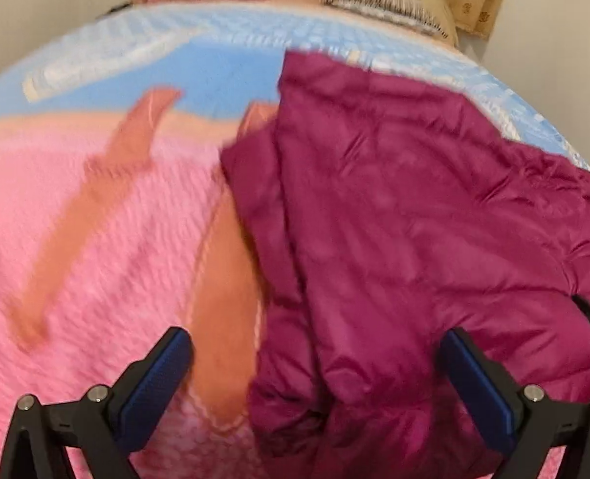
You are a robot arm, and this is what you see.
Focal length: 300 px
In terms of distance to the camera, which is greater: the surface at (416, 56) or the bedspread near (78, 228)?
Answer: surface at (416, 56)
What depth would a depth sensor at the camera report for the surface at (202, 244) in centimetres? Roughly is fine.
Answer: 14
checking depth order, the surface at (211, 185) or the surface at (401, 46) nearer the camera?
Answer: surface at (211, 185)
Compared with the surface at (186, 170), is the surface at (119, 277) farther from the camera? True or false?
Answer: False
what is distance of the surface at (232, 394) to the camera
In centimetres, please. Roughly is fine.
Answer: 10
